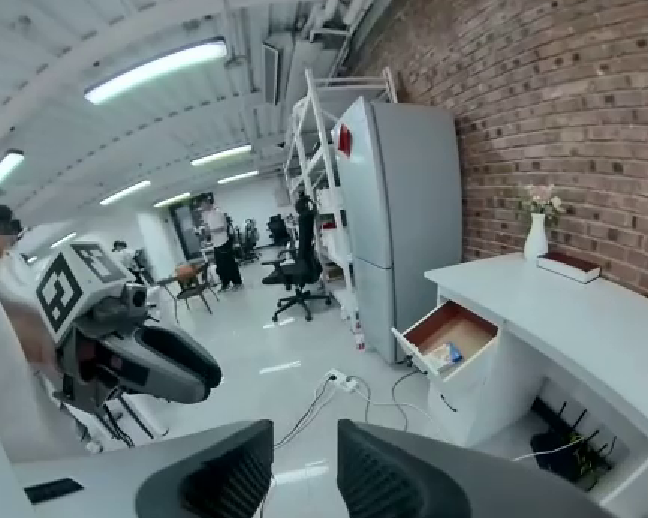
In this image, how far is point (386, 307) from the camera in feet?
4.483

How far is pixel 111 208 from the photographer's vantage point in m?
4.414

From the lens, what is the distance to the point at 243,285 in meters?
4.145

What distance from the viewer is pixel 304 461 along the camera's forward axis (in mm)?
857

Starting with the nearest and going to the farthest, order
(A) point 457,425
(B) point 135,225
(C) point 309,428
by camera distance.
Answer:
(A) point 457,425, (C) point 309,428, (B) point 135,225

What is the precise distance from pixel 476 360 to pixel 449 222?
926mm

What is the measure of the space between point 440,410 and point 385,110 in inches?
62.34

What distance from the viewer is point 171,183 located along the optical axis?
4.799m

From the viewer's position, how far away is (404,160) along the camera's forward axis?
1.194 m

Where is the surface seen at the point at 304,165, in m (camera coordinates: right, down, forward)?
(-0.212, -1.096, 2.608)

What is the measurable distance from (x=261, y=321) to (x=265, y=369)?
929mm

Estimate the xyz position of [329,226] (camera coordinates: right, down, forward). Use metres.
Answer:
(0.062, -0.330, 2.334)

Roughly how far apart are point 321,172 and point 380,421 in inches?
91.64

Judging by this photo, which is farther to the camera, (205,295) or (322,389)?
(205,295)

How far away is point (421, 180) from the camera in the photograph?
123.8cm

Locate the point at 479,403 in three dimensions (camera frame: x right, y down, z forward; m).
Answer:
(0.637, 0.535, 0.690)

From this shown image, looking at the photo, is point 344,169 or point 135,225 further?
point 135,225

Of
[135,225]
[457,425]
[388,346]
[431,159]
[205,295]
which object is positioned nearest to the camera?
[457,425]

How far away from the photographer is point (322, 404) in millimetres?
1229

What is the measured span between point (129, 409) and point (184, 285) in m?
2.564

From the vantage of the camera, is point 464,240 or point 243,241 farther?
point 243,241

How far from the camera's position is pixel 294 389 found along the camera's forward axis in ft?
4.579

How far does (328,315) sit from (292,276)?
1.893ft
